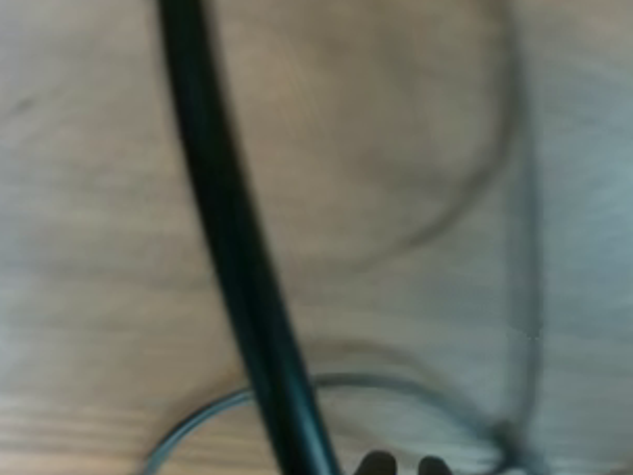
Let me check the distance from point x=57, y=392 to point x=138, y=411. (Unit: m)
0.020 meters
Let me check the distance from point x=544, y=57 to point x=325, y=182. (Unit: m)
0.067 meters
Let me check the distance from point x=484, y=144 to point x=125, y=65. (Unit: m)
0.090 meters
